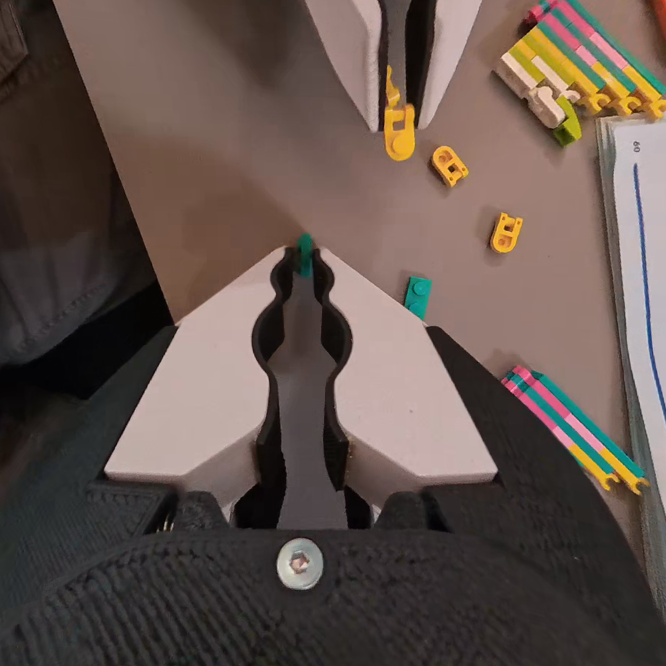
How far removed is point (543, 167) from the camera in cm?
14.9

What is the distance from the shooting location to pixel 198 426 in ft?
0.239

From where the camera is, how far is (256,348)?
0.297 ft

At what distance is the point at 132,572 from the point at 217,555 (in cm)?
1.0

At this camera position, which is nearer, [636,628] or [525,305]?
[636,628]

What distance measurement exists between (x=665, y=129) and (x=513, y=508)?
153 mm

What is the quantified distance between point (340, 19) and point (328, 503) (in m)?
0.160

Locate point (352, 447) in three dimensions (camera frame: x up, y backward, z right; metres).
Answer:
(-0.019, -0.073, 0.003)

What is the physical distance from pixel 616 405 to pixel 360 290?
0.115m

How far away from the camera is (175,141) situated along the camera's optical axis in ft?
0.482

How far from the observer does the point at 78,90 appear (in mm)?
227

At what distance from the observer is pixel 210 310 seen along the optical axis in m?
0.099

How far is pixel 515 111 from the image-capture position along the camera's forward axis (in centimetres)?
14.6

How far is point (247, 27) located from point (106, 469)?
0.161 metres

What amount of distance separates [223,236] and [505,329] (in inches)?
4.50

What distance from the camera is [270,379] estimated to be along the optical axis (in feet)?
0.271

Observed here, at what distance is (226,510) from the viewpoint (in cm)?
8.0

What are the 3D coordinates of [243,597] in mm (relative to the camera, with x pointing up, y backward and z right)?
(-31, -51, -11)

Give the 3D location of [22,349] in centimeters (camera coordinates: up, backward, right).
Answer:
(-1.3, -33.5, -27.5)
